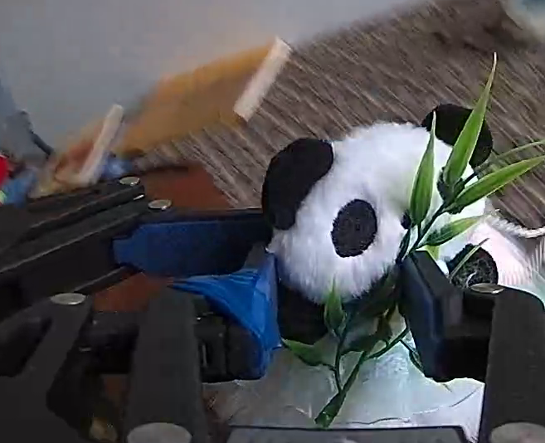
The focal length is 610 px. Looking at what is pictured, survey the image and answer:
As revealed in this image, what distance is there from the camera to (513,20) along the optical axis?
55.0 centimetres

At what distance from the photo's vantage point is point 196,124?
2.731 ft

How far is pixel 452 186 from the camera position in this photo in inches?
5.99

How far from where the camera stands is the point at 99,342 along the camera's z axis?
9.1 centimetres

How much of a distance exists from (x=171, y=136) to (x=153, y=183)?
34.0cm

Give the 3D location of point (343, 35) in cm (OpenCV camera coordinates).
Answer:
(9.6, -25.2, 81.3)

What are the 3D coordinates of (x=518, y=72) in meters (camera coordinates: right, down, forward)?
(0.228, -0.134, 0.530)

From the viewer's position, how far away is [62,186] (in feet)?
3.01

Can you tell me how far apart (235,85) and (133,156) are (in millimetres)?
185

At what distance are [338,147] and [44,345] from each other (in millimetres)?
91

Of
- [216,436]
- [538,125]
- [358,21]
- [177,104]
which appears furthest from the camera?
[177,104]

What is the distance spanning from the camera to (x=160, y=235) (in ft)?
0.57

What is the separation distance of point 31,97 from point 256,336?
47.20 inches

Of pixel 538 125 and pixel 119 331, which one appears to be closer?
pixel 119 331

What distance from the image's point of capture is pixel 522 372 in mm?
72

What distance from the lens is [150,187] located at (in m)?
0.53

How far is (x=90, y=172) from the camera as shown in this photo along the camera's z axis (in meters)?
0.91

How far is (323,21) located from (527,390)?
83.9 cm

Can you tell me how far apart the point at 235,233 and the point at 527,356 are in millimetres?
106

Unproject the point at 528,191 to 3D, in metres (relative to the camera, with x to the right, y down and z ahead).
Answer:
(0.185, -0.018, 0.423)

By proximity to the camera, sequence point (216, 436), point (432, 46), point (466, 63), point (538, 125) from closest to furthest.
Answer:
point (216, 436), point (538, 125), point (466, 63), point (432, 46)

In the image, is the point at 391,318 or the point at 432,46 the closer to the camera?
the point at 391,318

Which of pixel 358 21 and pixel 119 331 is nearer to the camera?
pixel 119 331
